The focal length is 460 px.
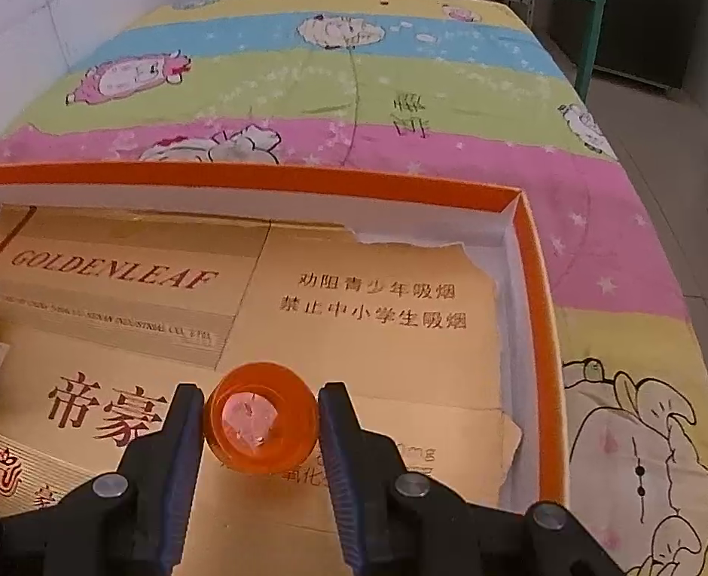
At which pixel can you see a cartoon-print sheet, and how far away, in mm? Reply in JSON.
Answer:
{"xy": [344, 83], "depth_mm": 319}

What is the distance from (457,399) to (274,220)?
0.384 feet

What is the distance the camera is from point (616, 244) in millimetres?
219

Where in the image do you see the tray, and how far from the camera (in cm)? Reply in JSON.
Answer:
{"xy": [254, 177], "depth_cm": 19.8}

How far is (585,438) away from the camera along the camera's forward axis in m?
0.152

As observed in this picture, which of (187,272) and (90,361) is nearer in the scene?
(90,361)

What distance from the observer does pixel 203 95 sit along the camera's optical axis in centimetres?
31.0

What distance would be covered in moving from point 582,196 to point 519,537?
0.733 feet

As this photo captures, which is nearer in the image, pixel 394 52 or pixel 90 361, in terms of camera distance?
pixel 90 361

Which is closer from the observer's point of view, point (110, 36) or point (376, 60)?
point (376, 60)

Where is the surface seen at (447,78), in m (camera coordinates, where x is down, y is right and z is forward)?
(-0.161, 0.079, 0.332)

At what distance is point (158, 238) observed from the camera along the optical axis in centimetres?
20.5

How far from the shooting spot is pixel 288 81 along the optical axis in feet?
1.053

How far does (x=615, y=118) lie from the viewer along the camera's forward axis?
1.400 metres

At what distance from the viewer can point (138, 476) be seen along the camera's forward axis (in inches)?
2.87

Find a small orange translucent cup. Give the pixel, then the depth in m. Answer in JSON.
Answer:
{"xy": [261, 418], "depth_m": 0.115}

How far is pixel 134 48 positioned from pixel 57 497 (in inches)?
17.68

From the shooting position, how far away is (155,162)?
19.6 centimetres

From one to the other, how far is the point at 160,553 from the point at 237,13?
0.547 metres

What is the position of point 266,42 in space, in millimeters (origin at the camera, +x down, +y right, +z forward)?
(-228, -73, 381)
